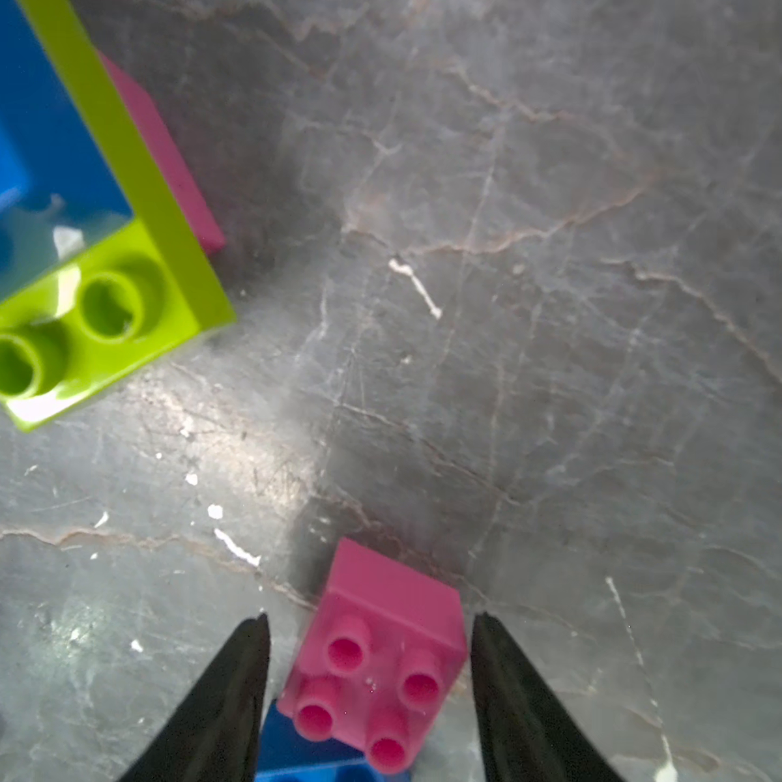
Q1. In which direction and by how much should the end effector translate sideways to align with the pink square brick @ (380, 658) in centimetres?
A1. right 0.1

